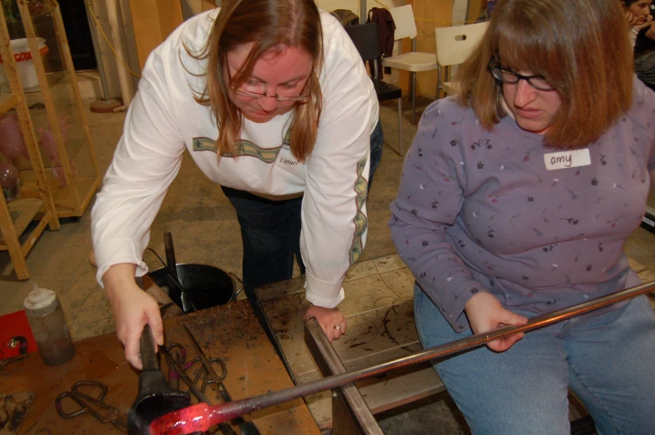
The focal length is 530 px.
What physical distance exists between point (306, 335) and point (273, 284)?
490mm

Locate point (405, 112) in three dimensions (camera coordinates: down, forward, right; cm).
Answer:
(-104, 531, 78)

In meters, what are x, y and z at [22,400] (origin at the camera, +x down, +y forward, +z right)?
(0.45, 1.32, -0.75)

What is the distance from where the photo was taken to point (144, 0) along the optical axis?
178 inches

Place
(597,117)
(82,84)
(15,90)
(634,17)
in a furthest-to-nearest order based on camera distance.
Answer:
(82,84)
(634,17)
(15,90)
(597,117)

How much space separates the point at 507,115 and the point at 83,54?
5.47m

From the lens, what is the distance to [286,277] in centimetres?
200

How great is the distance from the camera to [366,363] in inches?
59.1

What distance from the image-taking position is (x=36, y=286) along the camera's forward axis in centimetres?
149

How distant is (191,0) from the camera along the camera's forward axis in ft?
16.8

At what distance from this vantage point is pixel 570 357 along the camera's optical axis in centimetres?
132

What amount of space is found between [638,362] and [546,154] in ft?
1.75

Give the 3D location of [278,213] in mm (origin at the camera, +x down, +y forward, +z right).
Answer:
(-12, 1807, -165)

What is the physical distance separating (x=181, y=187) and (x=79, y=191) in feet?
2.16

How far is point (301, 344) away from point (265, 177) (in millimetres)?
506

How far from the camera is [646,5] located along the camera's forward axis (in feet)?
13.2

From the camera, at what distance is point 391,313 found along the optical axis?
5.58ft

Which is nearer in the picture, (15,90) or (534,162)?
(534,162)

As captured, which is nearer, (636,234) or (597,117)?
(597,117)

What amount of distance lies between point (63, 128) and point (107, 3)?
2185 millimetres

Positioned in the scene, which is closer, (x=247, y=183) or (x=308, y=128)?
(x=308, y=128)

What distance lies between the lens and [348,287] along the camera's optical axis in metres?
1.82

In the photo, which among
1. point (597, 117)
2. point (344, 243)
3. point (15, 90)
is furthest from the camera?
point (15, 90)
